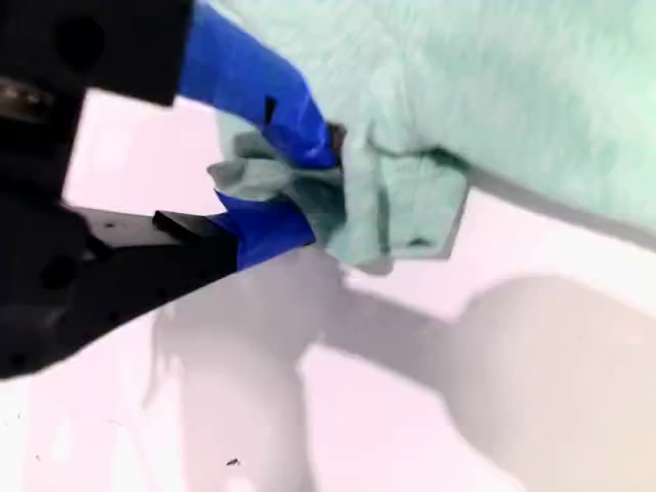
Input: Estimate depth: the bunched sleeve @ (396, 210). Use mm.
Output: 86 mm
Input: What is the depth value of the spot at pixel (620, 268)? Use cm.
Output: 6.0 cm
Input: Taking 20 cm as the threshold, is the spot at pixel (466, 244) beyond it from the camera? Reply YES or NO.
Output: NO
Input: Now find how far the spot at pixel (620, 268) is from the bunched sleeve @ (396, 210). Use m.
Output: 0.039 m
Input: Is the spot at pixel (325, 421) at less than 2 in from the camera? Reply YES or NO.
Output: NO
